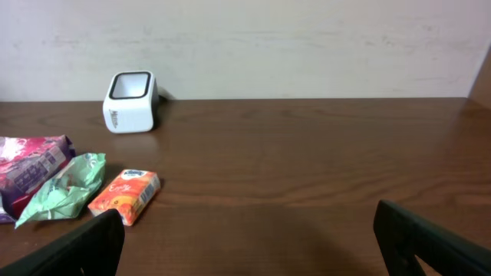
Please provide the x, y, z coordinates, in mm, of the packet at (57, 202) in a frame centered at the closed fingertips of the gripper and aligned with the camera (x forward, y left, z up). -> (185, 211, -40)
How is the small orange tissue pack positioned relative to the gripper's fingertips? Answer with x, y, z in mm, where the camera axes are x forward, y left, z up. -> (200, 140, -36)
